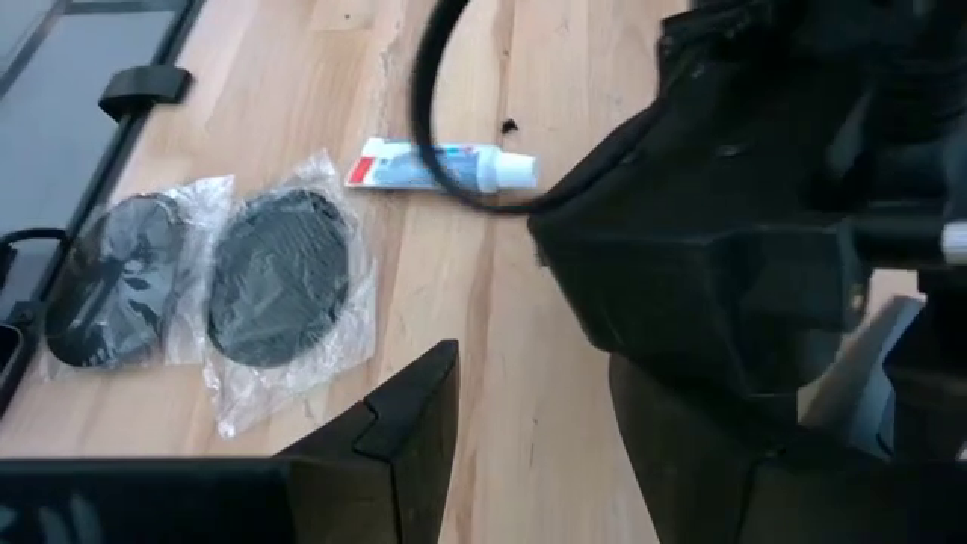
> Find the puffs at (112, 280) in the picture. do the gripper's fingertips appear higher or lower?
lower
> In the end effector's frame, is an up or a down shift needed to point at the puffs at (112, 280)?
down
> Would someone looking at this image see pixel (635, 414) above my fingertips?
nope
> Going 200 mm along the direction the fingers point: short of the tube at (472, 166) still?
nope
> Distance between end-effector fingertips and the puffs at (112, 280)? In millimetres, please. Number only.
241
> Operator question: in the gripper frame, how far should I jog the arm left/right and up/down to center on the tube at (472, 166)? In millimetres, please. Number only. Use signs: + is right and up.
[-19, 21]
